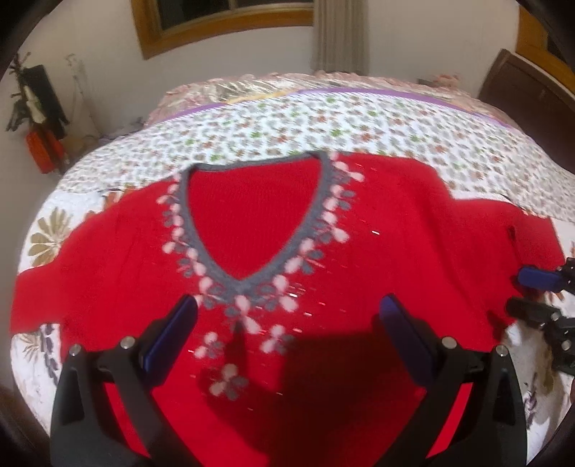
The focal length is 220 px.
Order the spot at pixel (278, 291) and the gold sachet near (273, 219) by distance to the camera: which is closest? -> not in frame
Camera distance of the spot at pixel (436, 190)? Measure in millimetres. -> roughly 178 millimeters
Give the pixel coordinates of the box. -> no box in view
